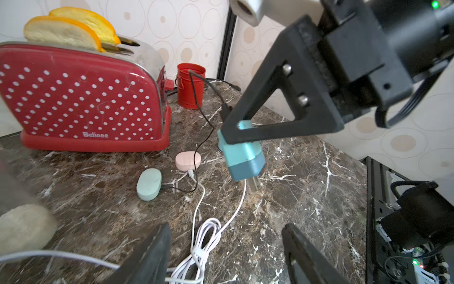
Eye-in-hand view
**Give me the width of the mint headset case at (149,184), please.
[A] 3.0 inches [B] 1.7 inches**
[B] 1.7 inches

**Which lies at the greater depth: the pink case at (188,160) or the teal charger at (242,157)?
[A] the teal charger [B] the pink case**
[B] the pink case

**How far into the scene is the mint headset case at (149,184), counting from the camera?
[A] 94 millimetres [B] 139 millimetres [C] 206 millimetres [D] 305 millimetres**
[D] 305 millimetres

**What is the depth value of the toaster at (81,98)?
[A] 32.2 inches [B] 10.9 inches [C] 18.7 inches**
[B] 10.9 inches

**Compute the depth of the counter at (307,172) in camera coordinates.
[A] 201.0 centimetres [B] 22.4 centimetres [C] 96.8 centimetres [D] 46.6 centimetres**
[D] 46.6 centimetres

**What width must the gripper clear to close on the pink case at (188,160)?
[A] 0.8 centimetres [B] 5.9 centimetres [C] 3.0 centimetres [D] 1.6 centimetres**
[B] 5.9 centimetres

